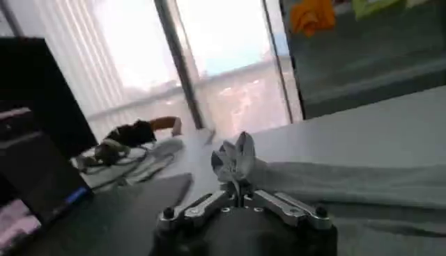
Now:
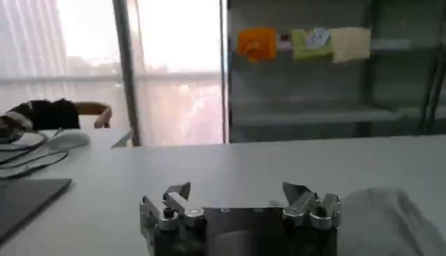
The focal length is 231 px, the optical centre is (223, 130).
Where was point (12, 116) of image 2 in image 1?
[108, 143]
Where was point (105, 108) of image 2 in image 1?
[175, 119]
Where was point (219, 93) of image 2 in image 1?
[278, 80]
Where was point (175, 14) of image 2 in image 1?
[218, 15]
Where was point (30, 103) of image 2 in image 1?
[117, 129]
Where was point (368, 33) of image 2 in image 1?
out of view
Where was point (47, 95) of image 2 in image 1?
[125, 120]
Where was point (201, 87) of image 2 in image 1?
[256, 79]
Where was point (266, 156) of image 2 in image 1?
[368, 119]
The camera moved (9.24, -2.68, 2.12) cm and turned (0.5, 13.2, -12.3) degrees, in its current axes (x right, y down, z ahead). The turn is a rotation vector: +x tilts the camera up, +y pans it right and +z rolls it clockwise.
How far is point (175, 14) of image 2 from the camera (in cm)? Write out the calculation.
Match in image 1: (218, 15)
Lens distortion: small
Without the rotation = (218, 15) rotated by (-0.5, -13.2, 12.3) degrees = (189, 11)
Parallax in x = 189 − 175 = 14 px
Pixels from centre = 189 − 223 = -34 px
Depth = (focal length × move right − pixels from centre × move ahead) ÷ parallax = (231 × 9.24 − (-34) × 2.12) ÷ 14 = (2134.44 − (-72.08)) ÷ 14 = 2206.52 ÷ 14 = 157.6 cm
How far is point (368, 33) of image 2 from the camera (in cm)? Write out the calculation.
Match in image 1: out of view, so can't triangulate
Estimated depth ≈ 109.3 cm
